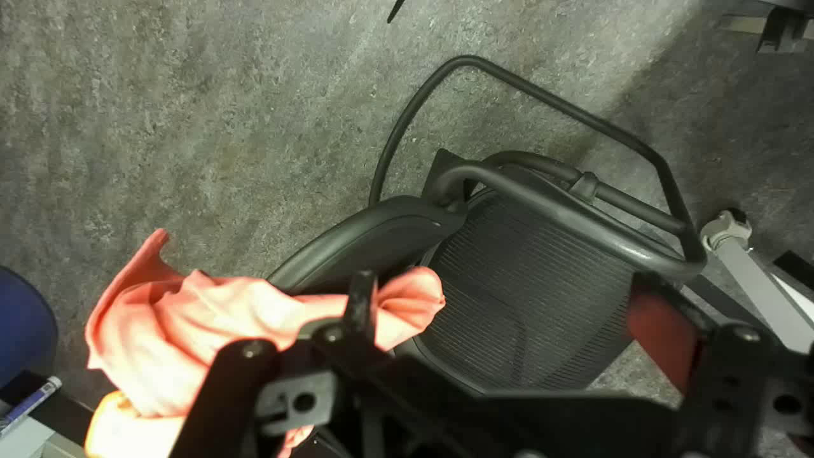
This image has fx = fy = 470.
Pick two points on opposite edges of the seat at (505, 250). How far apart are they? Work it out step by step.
True size: about 76.2 cm
Edges: (382, 152), (624, 346)
Size in the image = sqrt((624 - 382)^2 + (346 - 152)^2) = 310 px
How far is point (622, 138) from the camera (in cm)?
113.1
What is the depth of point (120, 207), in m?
1.595
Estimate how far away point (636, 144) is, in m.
1.125
